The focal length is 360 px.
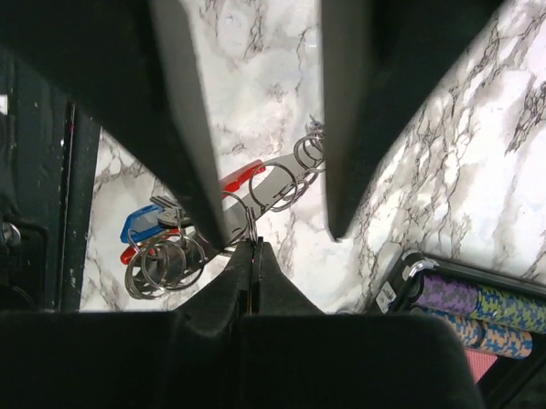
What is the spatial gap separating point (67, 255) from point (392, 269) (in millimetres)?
353

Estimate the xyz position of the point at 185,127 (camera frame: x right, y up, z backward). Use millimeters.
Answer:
(-17, 15, -70)

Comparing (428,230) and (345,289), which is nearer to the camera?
(428,230)

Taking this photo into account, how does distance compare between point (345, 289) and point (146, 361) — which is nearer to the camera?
point (146, 361)

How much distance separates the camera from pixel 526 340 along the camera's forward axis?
0.416 meters

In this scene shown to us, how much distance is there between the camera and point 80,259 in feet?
1.250

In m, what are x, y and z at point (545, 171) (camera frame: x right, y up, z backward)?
(0.278, 0.034, -0.363)

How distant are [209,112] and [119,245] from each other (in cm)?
17.0

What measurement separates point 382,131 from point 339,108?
0.58 inches

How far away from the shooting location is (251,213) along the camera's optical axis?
158mm

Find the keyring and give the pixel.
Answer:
(271, 186)

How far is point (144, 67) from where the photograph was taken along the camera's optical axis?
0.053 m

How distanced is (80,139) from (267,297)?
305 mm

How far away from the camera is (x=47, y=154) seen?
327 mm

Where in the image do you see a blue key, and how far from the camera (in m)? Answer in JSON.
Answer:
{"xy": [144, 223], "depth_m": 0.154}

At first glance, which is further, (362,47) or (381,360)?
(362,47)

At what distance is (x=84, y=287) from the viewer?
395 mm

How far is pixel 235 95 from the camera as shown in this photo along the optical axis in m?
0.312

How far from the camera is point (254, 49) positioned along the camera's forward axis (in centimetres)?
29.6

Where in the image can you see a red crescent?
(241, 174)
